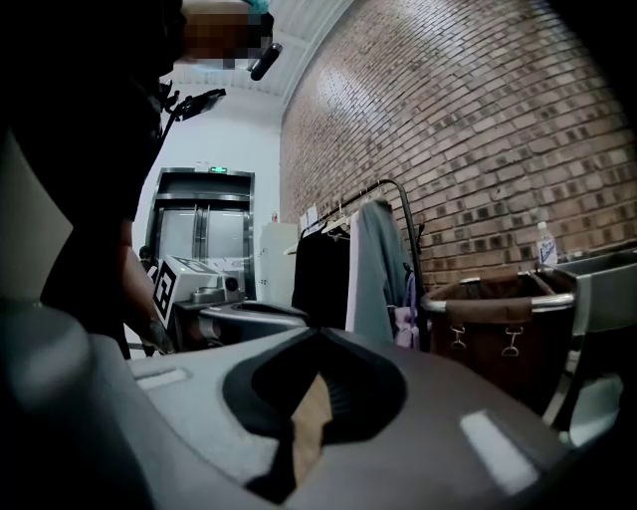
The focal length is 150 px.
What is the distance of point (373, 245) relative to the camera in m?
0.439

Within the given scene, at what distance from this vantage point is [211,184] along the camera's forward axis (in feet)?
8.285

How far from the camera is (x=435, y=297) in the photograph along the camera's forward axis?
0.347m

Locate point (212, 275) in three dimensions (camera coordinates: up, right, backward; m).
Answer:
(-0.027, -0.141, -0.171)

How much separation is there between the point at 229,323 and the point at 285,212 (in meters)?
2.707

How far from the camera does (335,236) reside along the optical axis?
0.791 meters

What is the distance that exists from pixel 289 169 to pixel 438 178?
8.258 feet

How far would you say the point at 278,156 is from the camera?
10.179 feet

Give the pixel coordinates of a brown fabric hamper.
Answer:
(497, 320)

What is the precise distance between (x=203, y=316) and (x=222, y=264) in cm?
285.4

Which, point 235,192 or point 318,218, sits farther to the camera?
point 235,192

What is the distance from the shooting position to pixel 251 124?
293.8 centimetres

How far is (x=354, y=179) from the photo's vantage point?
3.563 feet

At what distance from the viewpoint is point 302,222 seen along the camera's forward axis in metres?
1.977

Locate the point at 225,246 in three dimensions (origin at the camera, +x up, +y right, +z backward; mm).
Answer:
(153, -1783, -2558)

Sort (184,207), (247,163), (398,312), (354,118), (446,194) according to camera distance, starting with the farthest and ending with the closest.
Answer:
(247,163)
(184,207)
(354,118)
(446,194)
(398,312)

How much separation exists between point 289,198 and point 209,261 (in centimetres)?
182.2

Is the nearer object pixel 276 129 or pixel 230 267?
pixel 230 267
